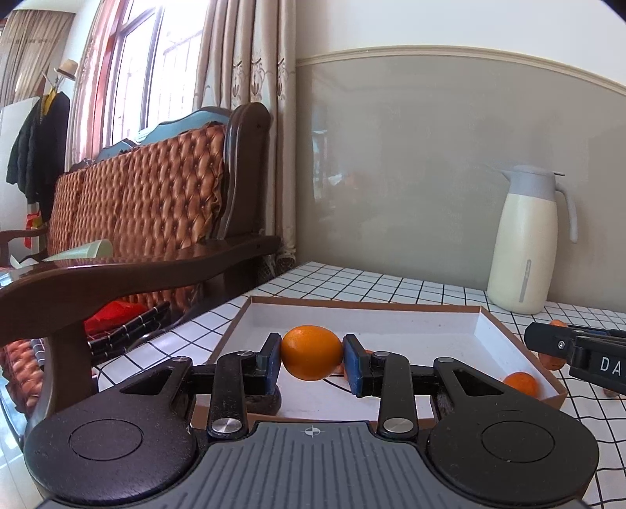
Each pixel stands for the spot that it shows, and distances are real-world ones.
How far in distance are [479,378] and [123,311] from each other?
0.75 m

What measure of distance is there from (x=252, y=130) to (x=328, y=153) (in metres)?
0.20

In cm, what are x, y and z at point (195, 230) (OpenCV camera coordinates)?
(-26.8, -9.2, 62.4)

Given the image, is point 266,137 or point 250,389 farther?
point 266,137

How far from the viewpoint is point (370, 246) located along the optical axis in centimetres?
69.9

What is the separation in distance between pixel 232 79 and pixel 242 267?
0.53 m

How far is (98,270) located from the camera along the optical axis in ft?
0.99

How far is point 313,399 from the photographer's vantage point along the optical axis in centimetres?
26.2

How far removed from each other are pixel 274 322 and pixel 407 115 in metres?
0.54

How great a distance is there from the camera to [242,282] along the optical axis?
652 mm

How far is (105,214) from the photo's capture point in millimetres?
855

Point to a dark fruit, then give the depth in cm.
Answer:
(263, 403), 22.2 cm

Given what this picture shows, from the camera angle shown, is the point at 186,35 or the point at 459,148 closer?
the point at 459,148

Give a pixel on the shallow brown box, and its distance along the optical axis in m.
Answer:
[483, 313], 0.361 m

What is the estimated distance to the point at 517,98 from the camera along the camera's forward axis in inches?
17.73

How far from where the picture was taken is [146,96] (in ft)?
3.62

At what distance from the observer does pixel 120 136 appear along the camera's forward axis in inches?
56.53

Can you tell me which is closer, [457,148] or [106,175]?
[457,148]

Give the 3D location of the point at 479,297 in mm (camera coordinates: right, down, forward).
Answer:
(335, 54, 522)
